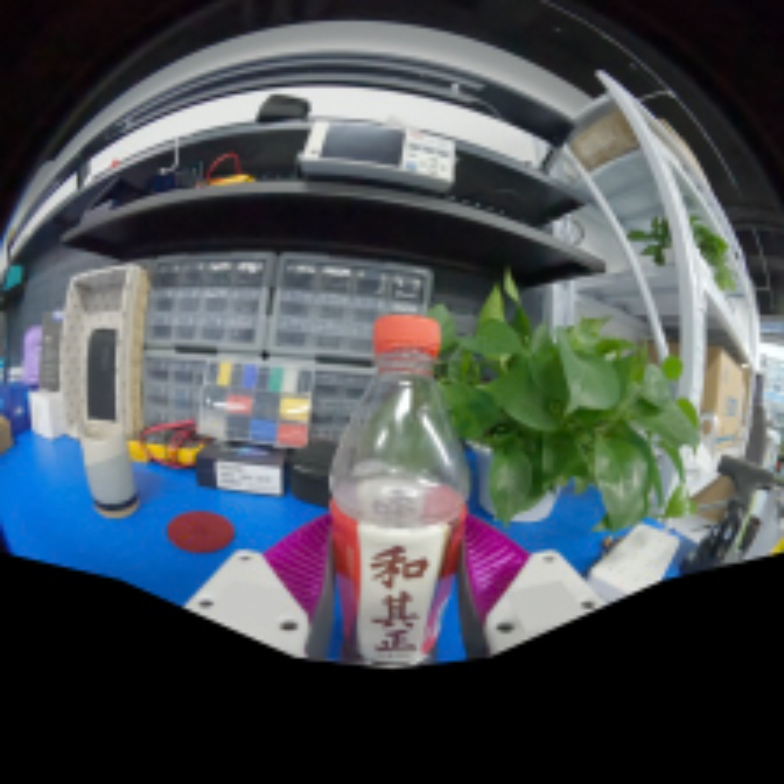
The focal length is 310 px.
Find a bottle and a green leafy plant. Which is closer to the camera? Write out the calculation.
Bottle: pixel (397, 477), depth ≈ 9.4 cm
Green leafy plant: pixel (558, 407), depth ≈ 25.2 cm
Depths: 9.4 < 25.2
Closer: bottle
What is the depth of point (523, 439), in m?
0.282
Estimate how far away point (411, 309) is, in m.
0.538
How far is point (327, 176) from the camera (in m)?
0.352
